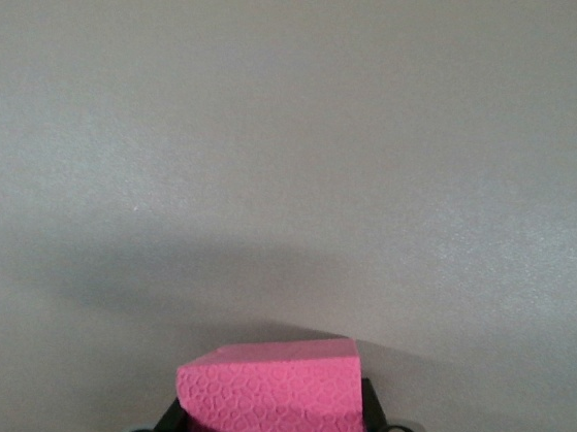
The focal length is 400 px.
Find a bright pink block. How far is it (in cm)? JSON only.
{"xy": [275, 409], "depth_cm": 12.4}
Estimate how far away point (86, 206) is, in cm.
20.3
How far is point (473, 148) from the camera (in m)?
0.186
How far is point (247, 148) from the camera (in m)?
0.196
